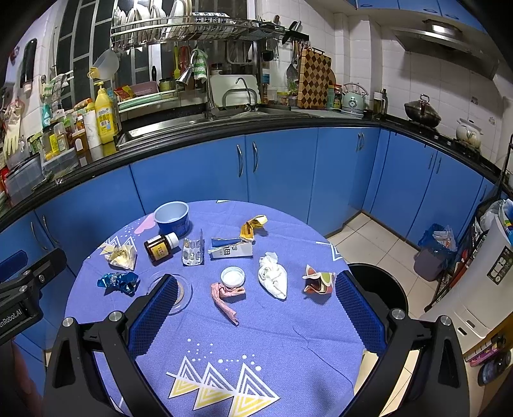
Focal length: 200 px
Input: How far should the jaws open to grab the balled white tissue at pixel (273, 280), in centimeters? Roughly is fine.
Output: Around 5 cm across.
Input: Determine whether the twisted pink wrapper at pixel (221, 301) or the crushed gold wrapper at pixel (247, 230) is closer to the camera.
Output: Looks like the twisted pink wrapper.
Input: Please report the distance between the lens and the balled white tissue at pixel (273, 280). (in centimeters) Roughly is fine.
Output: I'd say 31 cm.
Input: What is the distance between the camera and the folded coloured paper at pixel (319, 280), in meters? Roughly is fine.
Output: It's 0.27 m away.
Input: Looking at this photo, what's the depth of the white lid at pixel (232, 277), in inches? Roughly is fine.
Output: Looks like 13 in.
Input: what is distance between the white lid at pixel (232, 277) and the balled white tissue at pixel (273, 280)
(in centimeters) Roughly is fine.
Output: I get 7 cm.
